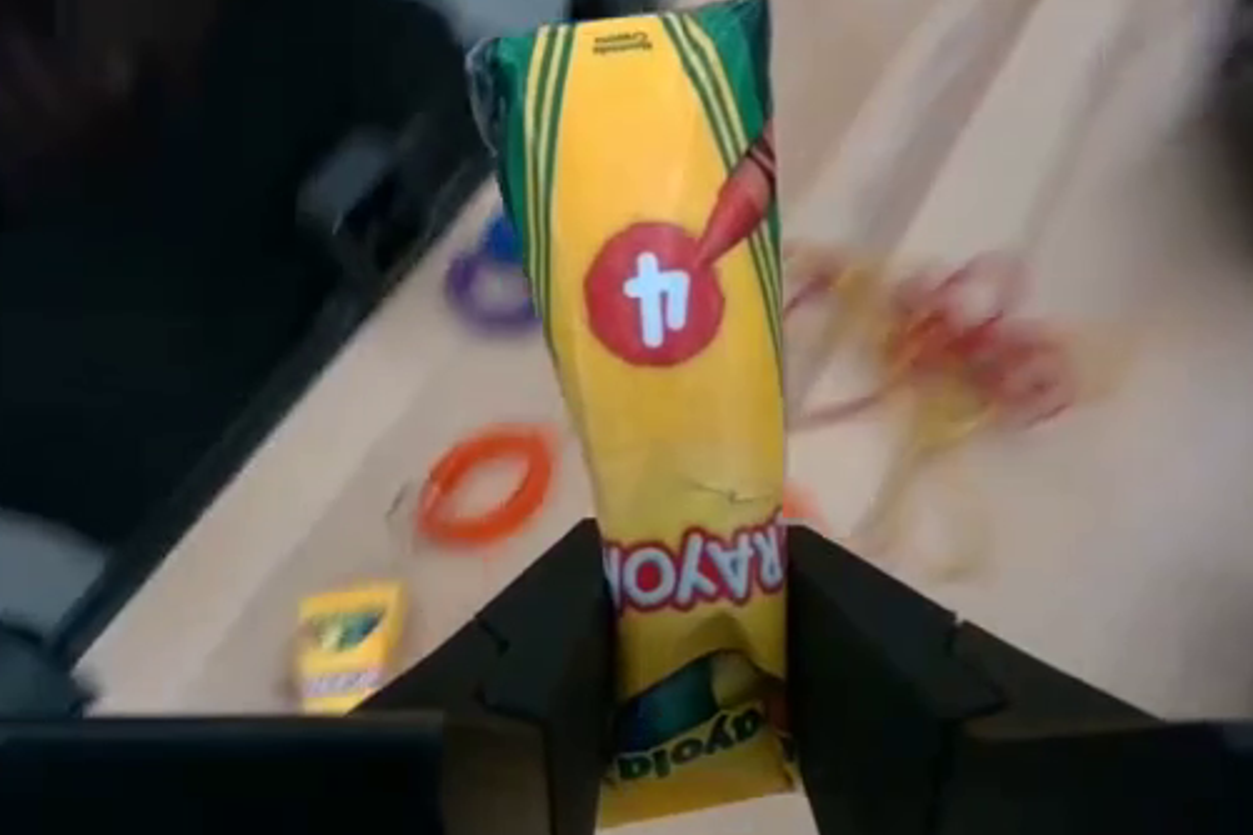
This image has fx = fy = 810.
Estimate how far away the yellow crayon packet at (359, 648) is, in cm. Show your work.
True size: about 3.4 cm
Endpoints: (298, 648), (396, 648)
Apparent size = 396 - 298 = 98 px
Depth = focal length * true size / apparent size = 810 * 3.4 / 98 = 28.1 cm
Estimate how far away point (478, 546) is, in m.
0.30
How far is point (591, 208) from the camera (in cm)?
8.4
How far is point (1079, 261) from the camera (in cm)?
32.0
